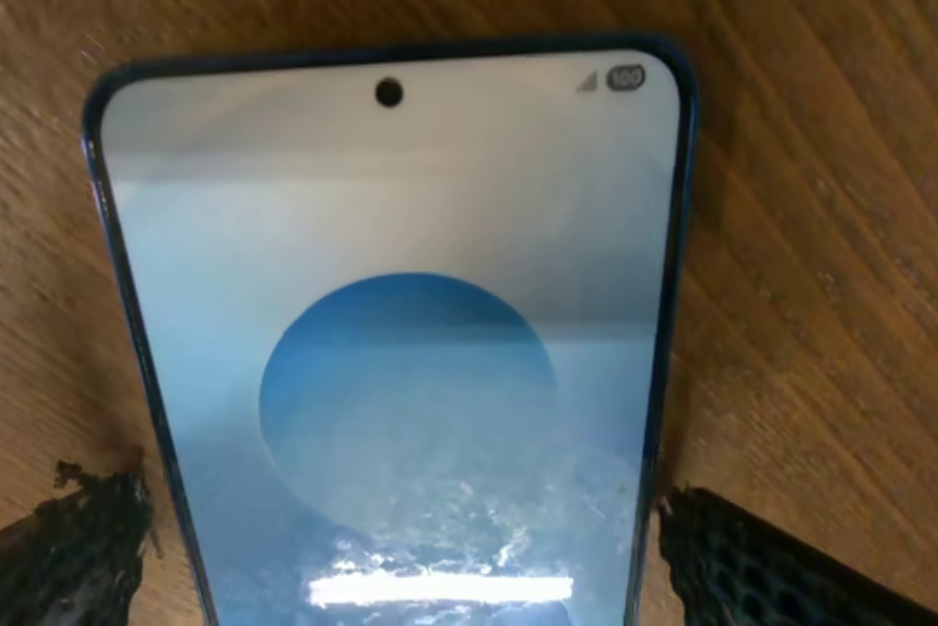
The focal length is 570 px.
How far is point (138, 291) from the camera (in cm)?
8.1
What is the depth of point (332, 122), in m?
0.07
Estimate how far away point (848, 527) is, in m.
0.11
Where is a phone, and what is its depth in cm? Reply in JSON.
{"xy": [393, 214], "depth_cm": 7.8}
